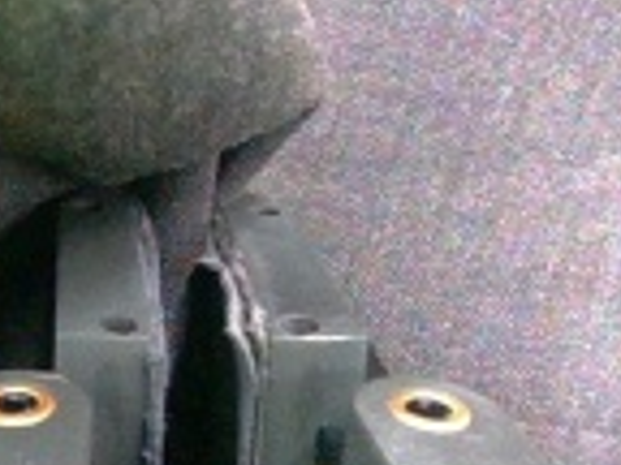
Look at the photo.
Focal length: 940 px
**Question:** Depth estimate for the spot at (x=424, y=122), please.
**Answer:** 0.16m

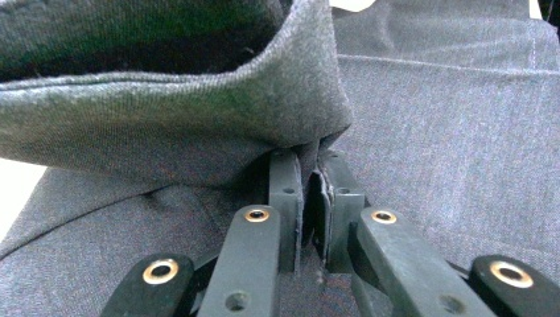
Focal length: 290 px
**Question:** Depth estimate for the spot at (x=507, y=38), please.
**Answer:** 0.18m

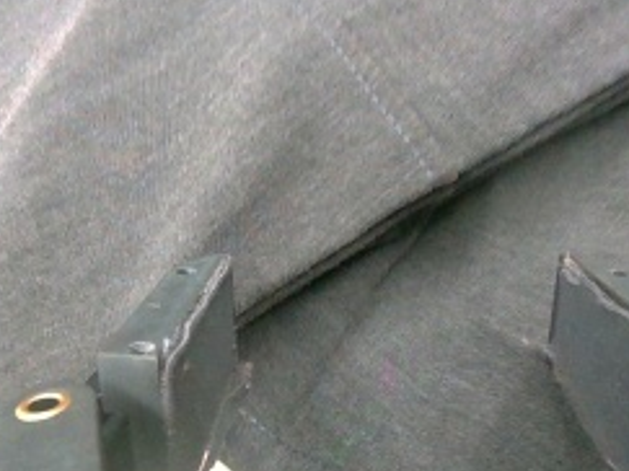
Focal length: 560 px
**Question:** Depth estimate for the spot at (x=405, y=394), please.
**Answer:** 0.12m

